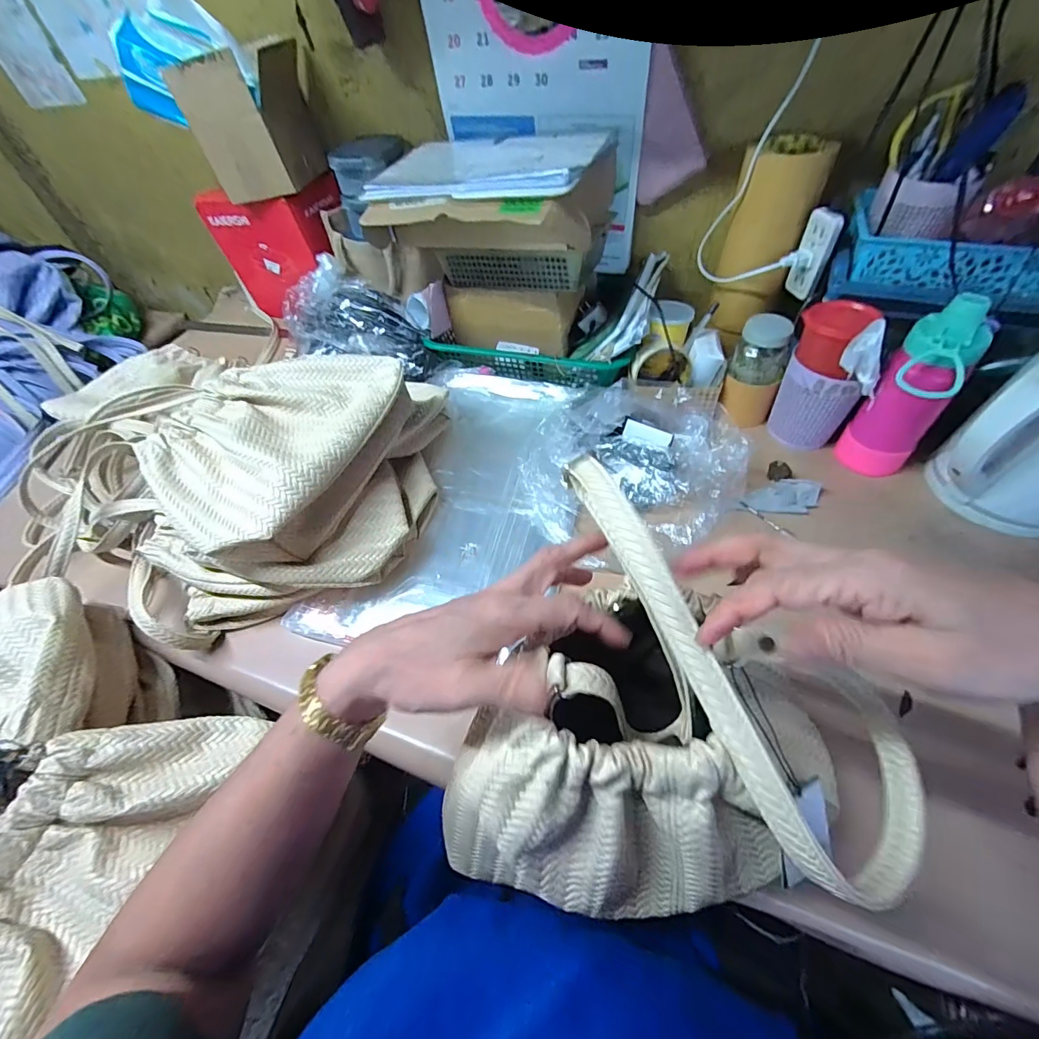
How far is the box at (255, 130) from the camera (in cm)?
72.6
